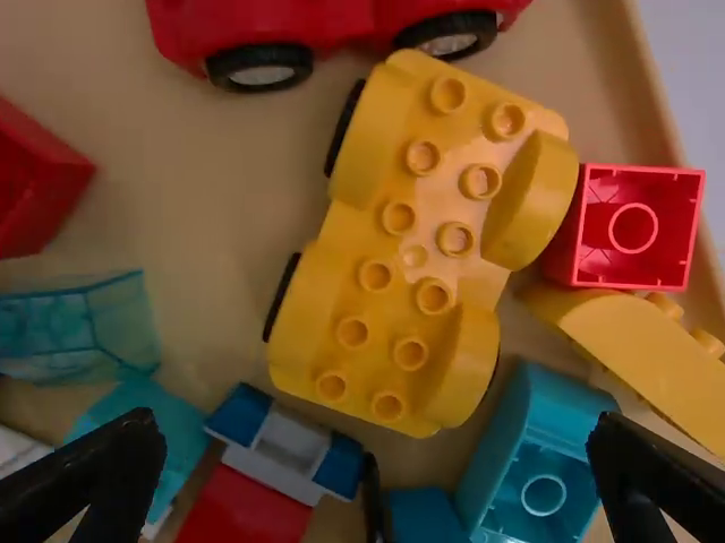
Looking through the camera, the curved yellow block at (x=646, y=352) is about 0.110 meters away.
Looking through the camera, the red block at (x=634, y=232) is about 0.119 meters away.
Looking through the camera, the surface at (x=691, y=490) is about 0.066 meters away.
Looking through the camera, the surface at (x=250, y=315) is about 0.138 meters away.
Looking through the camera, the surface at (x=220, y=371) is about 0.141 meters away.
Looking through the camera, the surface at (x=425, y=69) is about 0.107 meters away.
